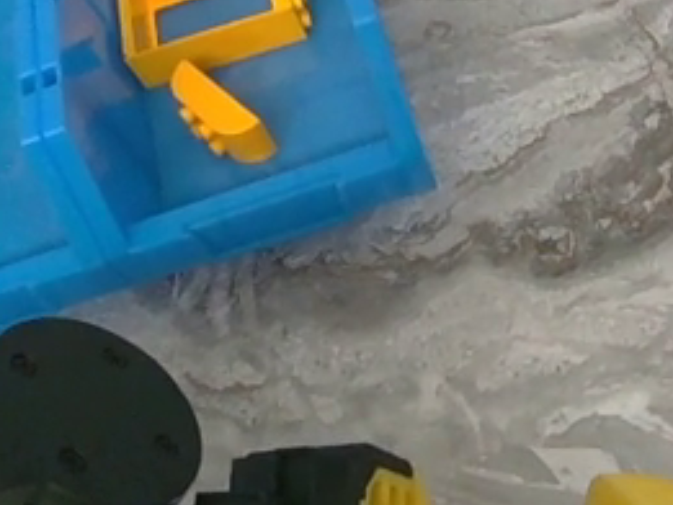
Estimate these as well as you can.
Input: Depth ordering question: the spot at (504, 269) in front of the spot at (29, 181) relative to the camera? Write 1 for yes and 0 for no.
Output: 1
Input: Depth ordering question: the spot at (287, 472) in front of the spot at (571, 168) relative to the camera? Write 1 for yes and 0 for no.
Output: 1
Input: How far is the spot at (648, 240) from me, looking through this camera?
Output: 45.5 centimetres
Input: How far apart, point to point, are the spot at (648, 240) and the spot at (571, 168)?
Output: 4.9 centimetres
